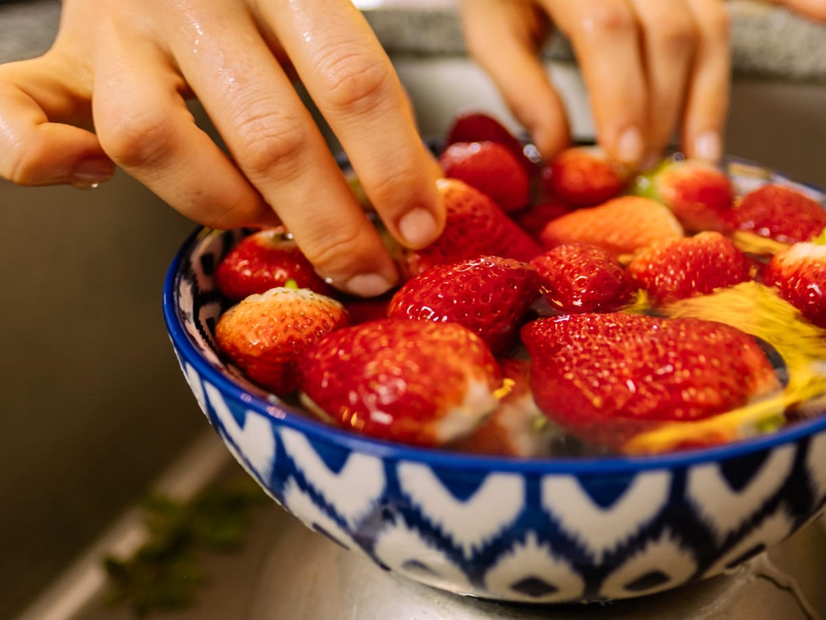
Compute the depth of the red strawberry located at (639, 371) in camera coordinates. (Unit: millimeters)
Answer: Its depth is about 228 millimeters.
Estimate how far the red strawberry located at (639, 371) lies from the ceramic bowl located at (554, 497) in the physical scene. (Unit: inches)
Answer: About 1.7 inches.
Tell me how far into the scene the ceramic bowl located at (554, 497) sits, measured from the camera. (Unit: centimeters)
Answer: Its depth is about 19.6 centimeters.
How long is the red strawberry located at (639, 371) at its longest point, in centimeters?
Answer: It's about 5.5 centimeters long.
